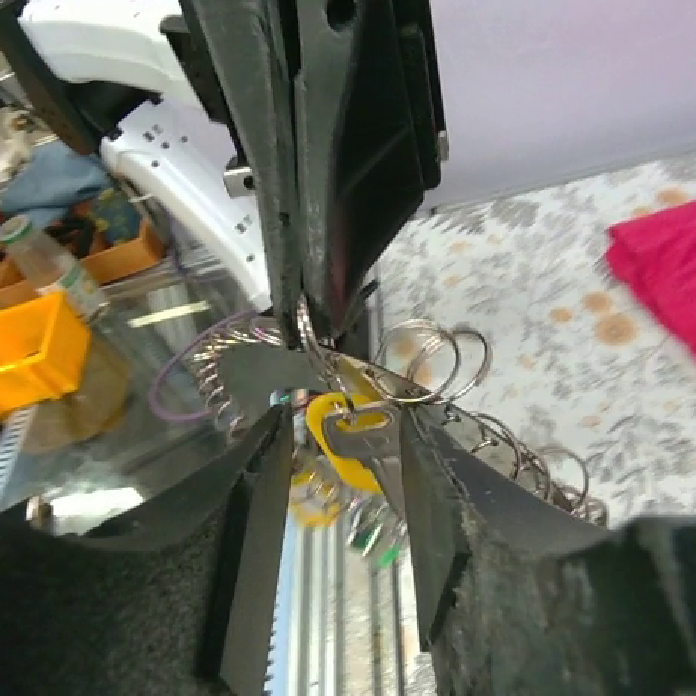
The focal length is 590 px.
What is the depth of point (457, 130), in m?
0.759
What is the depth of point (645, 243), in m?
0.605
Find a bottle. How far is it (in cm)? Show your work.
Position in the image: (51, 270)
Edges: (4, 222), (96, 314)
Span in the image = sqrt((96 - 4)^2 + (314 - 222)^2) = 130 px
True span: about 16.2 cm
Depth = focal length * true span / span in the image = 590 * 16.2 / 130 = 73.5 cm
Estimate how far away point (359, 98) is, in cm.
16.5
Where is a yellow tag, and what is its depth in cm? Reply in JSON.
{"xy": [330, 402], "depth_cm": 16.5}
